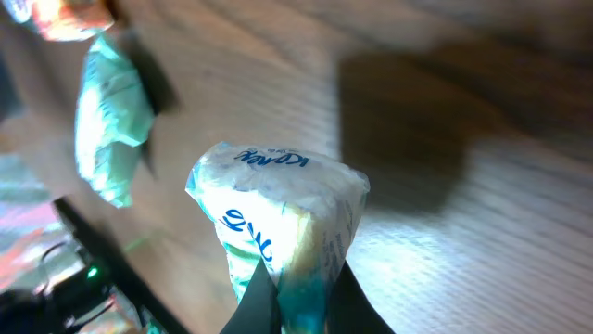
How far back from the lens is pixel (467, 74)? No need to be exact. It's about 87 mm away.
How far back from the lens is pixel (495, 256)? No need to be exact. It's about 104 mm away.
How far back from the lens is pixel (583, 189)? No need to be exact. It's about 82 mm away.
How far back from the lens is pixel (469, 37)? No need to be exact. It's about 84 mm away.
How far back from the lens is pixel (274, 187)? No need to be exact. It's about 79 mm away.
How far back from the lens is pixel (441, 66)? No need to be exact. It's about 91 mm away.
Can you tell if pixel (333, 293) is more than 100 mm away from the camera? no
What distance is there between pixel (333, 293) and pixel (469, 37)? No need to be exact. About 78 mm, straight-line.
